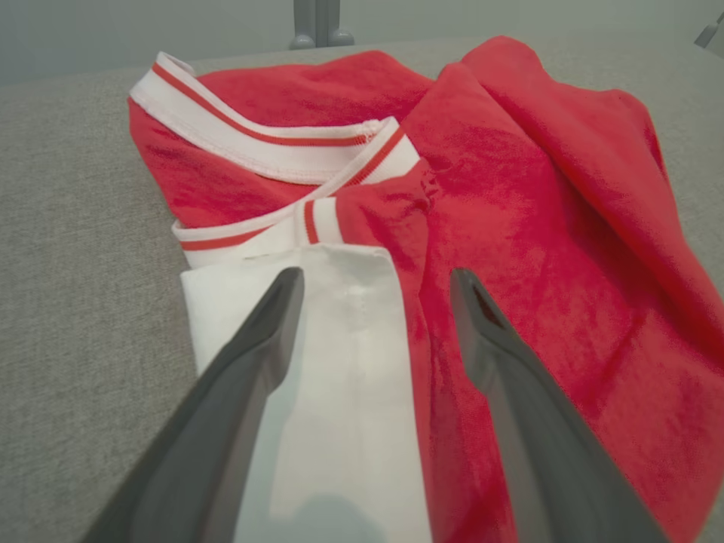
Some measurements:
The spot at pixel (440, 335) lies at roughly 127 millimeters from the camera.
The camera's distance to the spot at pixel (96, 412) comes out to 120 millimeters.
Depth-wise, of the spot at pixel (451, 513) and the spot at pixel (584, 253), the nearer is the spot at pixel (451, 513).
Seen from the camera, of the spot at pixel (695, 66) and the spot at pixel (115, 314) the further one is the spot at pixel (695, 66).
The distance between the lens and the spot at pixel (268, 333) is 81 millimeters.
